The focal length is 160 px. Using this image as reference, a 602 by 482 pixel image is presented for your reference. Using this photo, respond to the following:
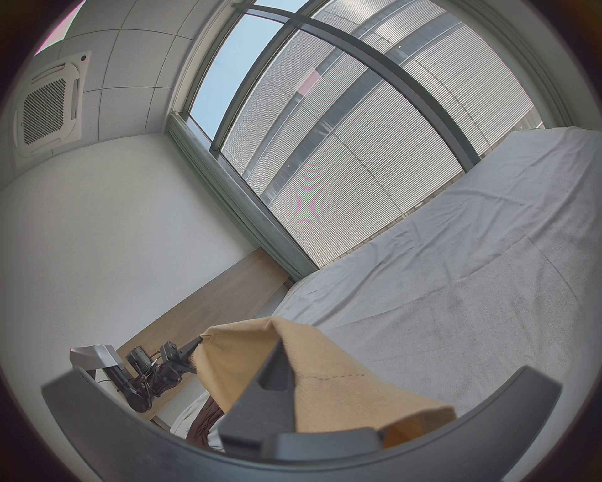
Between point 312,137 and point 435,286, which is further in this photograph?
point 312,137

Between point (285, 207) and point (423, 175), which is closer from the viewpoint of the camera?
point (423, 175)

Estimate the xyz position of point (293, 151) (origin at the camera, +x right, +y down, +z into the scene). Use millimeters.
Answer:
(-55, -694, 1169)

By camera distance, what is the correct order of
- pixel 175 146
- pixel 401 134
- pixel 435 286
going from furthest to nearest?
pixel 175 146, pixel 401 134, pixel 435 286

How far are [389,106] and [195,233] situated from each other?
5.617 ft

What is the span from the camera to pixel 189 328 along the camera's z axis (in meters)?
0.793

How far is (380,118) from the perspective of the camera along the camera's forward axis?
81.2 centimetres

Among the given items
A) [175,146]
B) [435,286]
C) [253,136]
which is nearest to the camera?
[435,286]

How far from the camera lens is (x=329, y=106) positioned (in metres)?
0.915

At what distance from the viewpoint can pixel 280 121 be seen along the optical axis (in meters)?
1.112

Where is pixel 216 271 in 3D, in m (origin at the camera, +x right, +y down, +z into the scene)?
(-0.661, 0.238, 1.185)

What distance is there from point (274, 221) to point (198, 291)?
2.748 ft

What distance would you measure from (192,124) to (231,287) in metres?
2.014

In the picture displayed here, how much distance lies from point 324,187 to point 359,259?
0.601 meters

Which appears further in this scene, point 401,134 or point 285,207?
point 285,207

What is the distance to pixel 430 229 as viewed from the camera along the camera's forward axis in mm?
535

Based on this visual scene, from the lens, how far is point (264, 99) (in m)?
1.089

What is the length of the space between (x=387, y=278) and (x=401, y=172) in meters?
0.752

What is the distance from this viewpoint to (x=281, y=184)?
4.376 feet

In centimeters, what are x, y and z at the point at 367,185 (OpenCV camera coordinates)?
(45.3, -37.3, 101.7)

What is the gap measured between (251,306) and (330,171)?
3.729ft

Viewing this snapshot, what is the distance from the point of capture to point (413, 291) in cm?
37.0

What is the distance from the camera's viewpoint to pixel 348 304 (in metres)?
0.568
